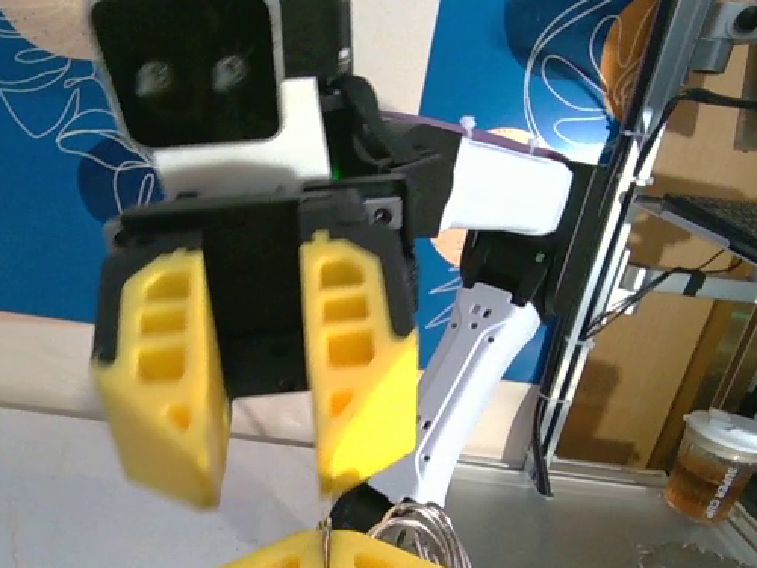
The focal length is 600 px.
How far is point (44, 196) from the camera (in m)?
0.72
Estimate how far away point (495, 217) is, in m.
0.39
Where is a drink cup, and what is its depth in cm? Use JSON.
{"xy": [715, 461], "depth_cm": 74.2}
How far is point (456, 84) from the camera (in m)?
0.67
